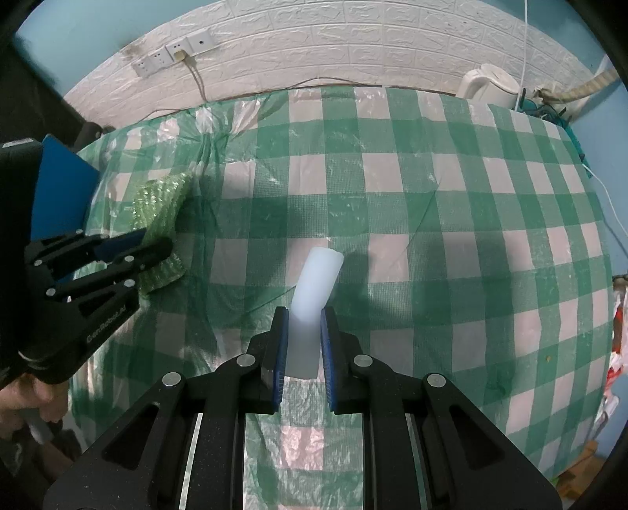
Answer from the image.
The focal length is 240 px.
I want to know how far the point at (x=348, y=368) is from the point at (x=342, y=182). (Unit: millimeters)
140mm.
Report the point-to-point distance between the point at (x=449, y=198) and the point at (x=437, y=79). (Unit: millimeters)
686mm.
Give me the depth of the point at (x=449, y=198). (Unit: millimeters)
162mm.
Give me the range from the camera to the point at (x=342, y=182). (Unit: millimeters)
178mm.
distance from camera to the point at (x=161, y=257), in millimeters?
164mm.
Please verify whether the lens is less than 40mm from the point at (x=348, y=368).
No.
